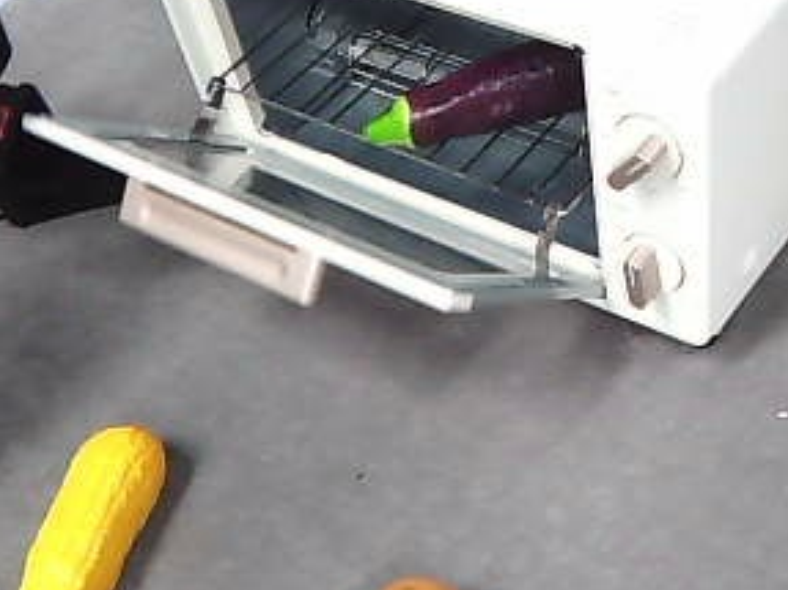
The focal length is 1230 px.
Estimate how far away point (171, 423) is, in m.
0.707
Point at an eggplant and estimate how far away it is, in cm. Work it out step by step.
Location: (531, 83)
Edge pixels: (465, 67), (483, 133)
Apparent size = √((483 − 465)² + (133 − 67)²) = 68 px
True size ≈ 3.6 cm
Distance = focal length × true size ÷ apparent size = 1230 × 3.6 ÷ 68 = 65.1 cm
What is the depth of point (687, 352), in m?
0.698
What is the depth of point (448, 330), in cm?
72.7
